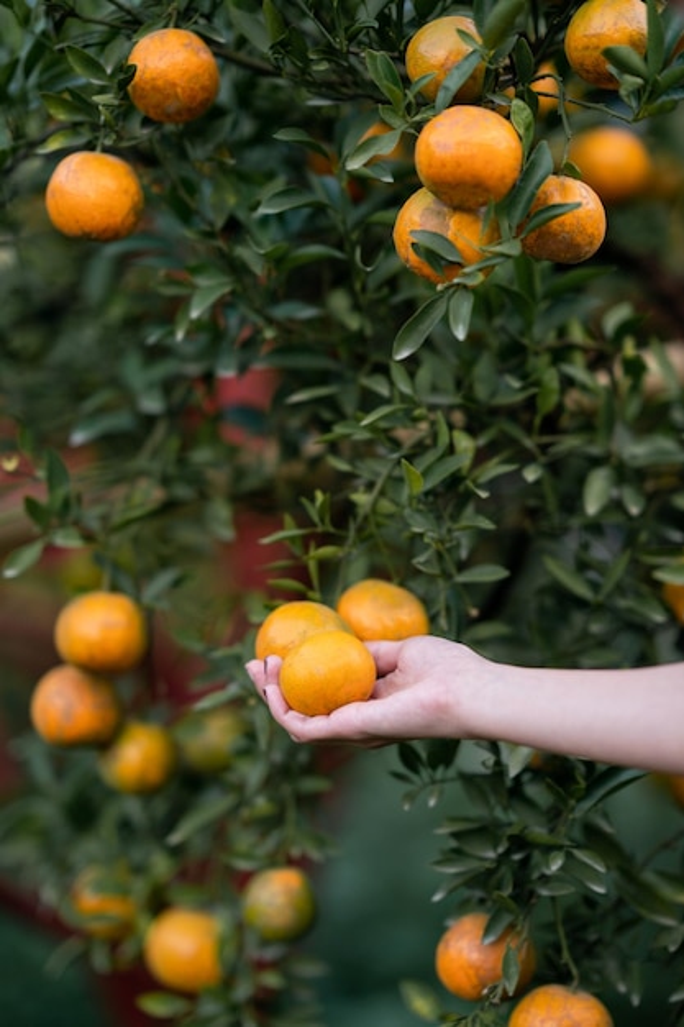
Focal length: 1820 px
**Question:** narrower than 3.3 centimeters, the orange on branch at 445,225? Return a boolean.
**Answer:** false

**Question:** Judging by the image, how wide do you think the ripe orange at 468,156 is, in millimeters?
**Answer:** 61 millimeters

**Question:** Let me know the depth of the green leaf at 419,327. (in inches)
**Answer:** 44.0 inches

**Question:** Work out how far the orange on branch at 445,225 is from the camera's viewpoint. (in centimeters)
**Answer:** 108.4 centimeters

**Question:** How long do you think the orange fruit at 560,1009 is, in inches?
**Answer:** 2.4 inches

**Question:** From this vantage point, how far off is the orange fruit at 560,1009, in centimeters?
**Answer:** 115.6 centimeters

